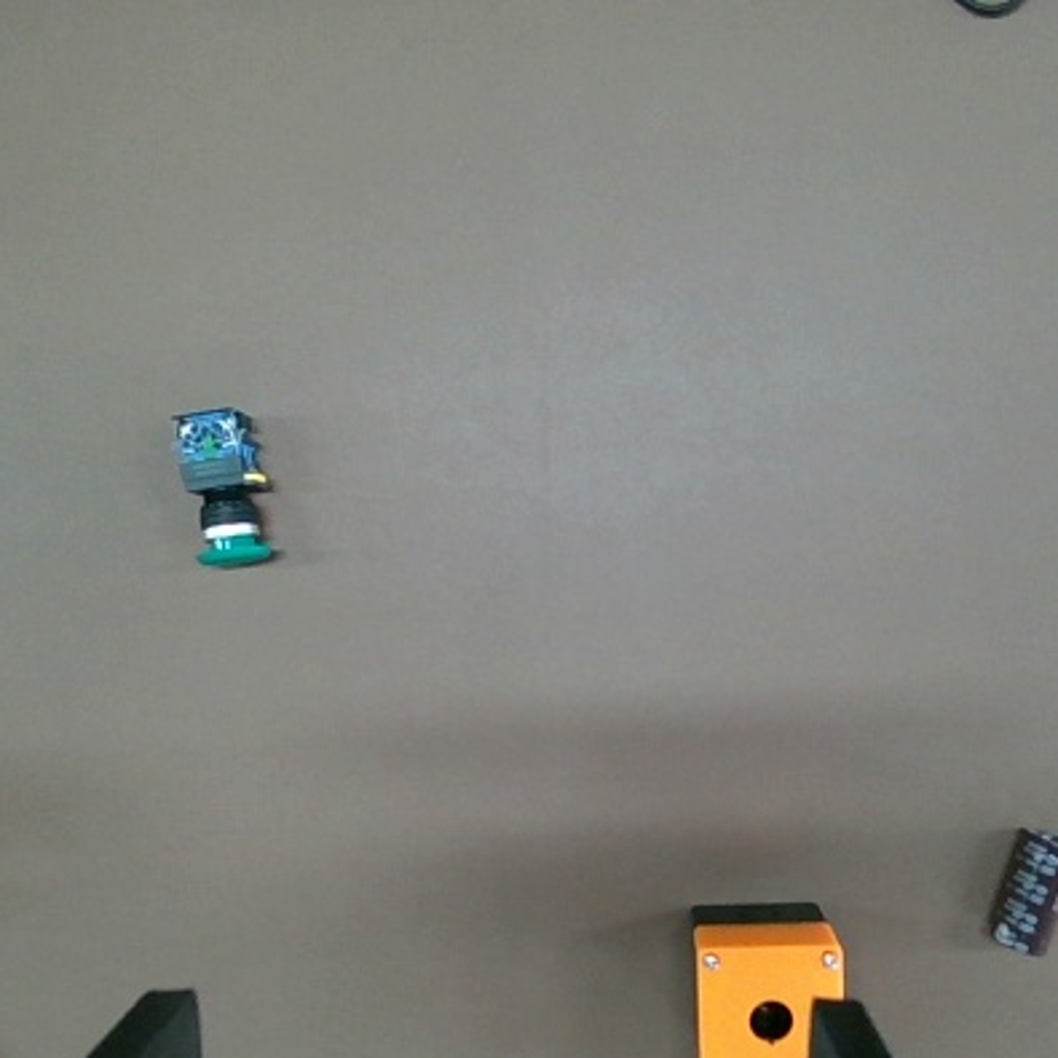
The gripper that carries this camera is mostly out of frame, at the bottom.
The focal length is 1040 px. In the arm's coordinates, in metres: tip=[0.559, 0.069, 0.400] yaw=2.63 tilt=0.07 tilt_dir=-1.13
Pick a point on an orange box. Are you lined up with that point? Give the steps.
Orange box: pixel (770, 957)
Going straight down, the gripper lands at: (601, 701)
Error right in the image ≈ 0.084 m
Error up in the image ≈ -0.121 m
Image right, in the arm's axes = (cos(yaw), sin(yaw)) = (cos(2.63), sin(2.63)) = (-0.872, 0.490)
Image up, in the arm's axes = (-sin(yaw), cos(yaw)) = (-0.490, -0.872)
Move = error right × image right + error up × image up = 0.084 × (-0.872, 0.490) + (-0.121) × (-0.490, -0.872) = (-0.014, 0.147) m
Target = tip + move = (0.559, 0.069) + (-0.014, 0.147) = (0.545, 0.216) m
Distance to move = √((-0.014)² + 0.147²) = 0.148 m
Lined up (within 0.02 m)? 0.148 ≥ 0.02, so no
